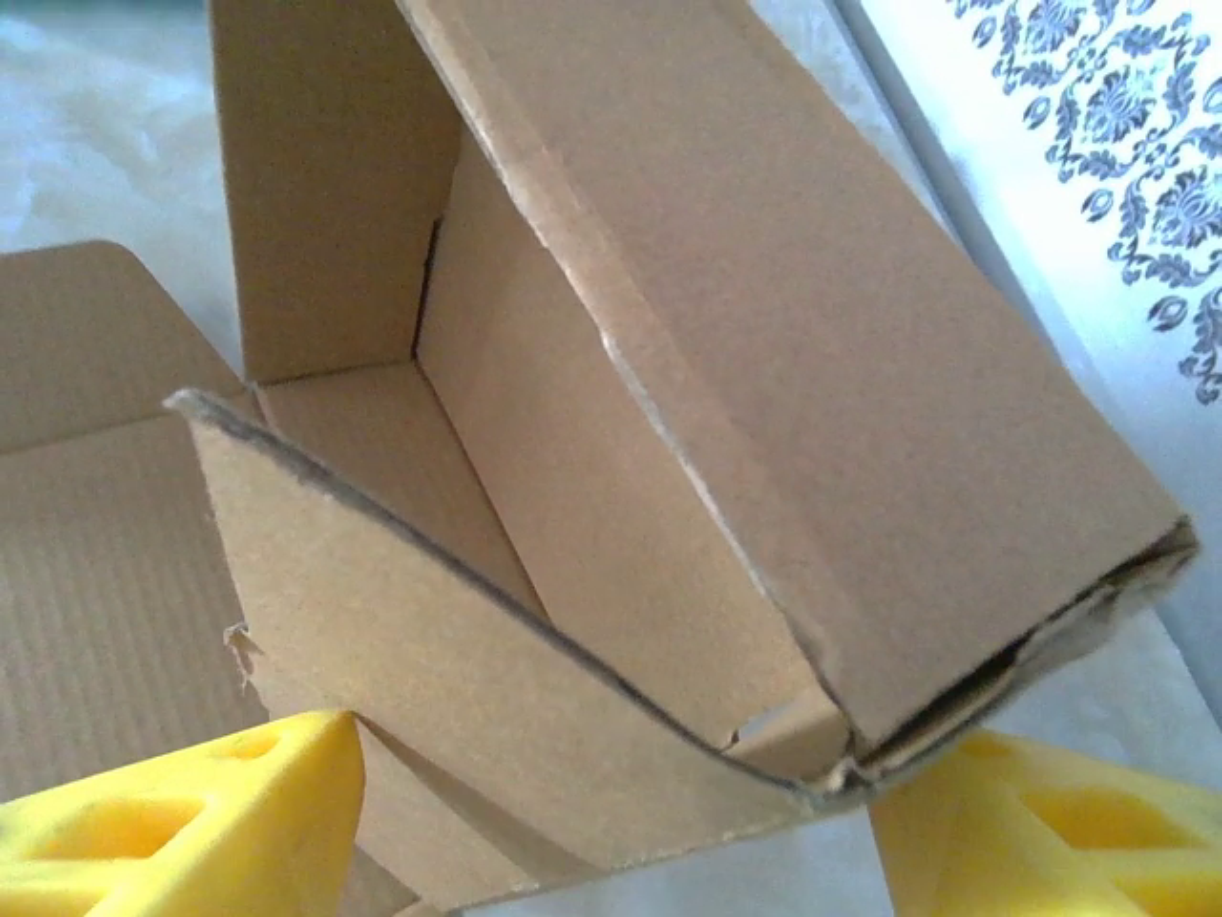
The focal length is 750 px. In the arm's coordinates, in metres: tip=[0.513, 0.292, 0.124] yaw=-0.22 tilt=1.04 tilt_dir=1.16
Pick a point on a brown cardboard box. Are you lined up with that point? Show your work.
Brown cardboard box: pixel (829, 516)
Where the gripper would land if lowered vertically: (616, 750)
Error right in the image ≈ 0.002 m
Error up in the image ≈ 0.008 m
Image right, in the arm's axes = (cos(yaw), sin(yaw)) = (cos(-0.22), sin(-0.22)) = (0.976, -0.218)
Image up, in the arm's axes = (-sin(yaw), cos(yaw)) = (0.218, 0.976)
Move = error right × image right + error up × image up = 0.002 × (0.976, -0.218) + 0.008 × (0.218, 0.976) = (0.004, 0.007) m
Target = tip + move = (0.513, 0.292) + (0.004, 0.007) = (0.517, 0.299) m
Length of the move = √(0.004² + 0.007²) = 0.008 m
Lined up (within 0.02 m)? 0.008 < 0.02, so yes
